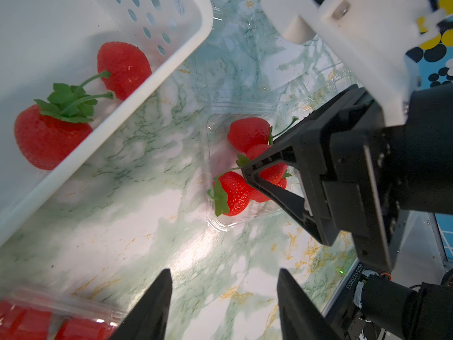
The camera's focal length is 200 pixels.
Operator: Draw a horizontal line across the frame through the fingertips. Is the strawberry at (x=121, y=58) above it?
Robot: Yes.
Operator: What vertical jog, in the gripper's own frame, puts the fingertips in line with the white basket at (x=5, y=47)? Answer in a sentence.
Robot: The up/down offset of the white basket at (x=5, y=47) from the tool axis, in the tool frame, is 9.5 cm up.
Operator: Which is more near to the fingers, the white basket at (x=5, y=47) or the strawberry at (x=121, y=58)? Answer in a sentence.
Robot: Of the white basket and the strawberry at (x=121, y=58), the one with less distance to the fingertips is the strawberry.
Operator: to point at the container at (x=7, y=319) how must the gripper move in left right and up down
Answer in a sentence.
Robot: For the TCP to aim directly at the container at (x=7, y=319), the required in-plane correction is 12.8 cm left and 4.2 cm down.
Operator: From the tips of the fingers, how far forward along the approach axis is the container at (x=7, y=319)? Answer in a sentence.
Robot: Along where the gripper points, the separation between its tips and the container at (x=7, y=319) is 0.6 cm.
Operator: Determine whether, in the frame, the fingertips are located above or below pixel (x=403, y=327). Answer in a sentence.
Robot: In the frame, the fingertips are above pixel (x=403, y=327).
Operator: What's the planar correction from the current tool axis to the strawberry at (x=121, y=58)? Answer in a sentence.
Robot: To center the strawberry at (x=121, y=58) on the tool axis, the gripper moves 7.2 cm left and 8.9 cm up.
